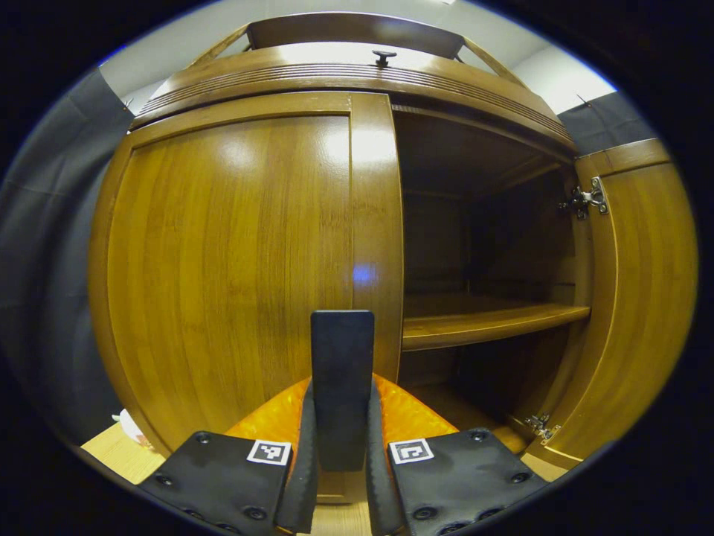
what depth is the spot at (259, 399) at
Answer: Maybe 13.7 cm.
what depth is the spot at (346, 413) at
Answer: Maybe 10.5 cm.
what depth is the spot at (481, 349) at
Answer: Maybe 44.9 cm.
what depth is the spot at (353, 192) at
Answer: Maybe 14.3 cm.
